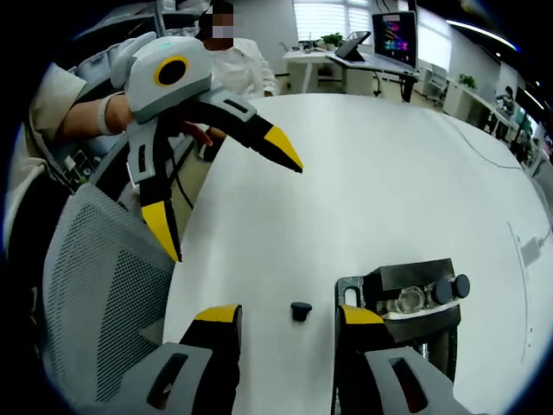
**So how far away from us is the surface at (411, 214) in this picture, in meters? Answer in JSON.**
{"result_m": 0.189}

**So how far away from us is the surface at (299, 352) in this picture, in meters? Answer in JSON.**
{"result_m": 0.129}

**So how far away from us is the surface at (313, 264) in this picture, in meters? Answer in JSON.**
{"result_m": 0.173}

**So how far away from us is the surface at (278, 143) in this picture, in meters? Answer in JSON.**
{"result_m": 0.149}

